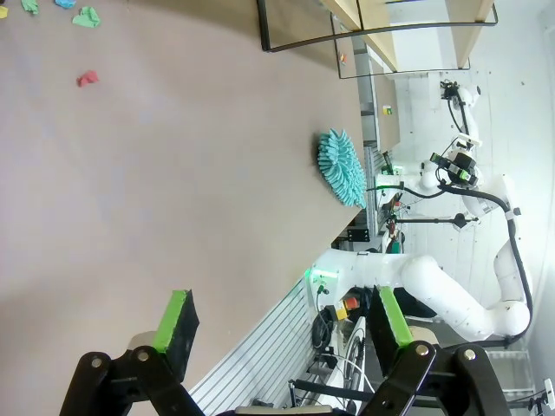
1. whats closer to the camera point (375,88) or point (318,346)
Point (318,346).
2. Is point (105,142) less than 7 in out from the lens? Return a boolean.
False
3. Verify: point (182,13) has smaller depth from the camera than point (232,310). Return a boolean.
True
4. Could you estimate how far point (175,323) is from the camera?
4.3 in.
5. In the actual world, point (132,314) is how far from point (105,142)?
6.2 in.
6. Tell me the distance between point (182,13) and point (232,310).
14.8 in.
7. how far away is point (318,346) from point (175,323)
44.1 in.
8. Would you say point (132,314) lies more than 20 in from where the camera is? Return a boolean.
False
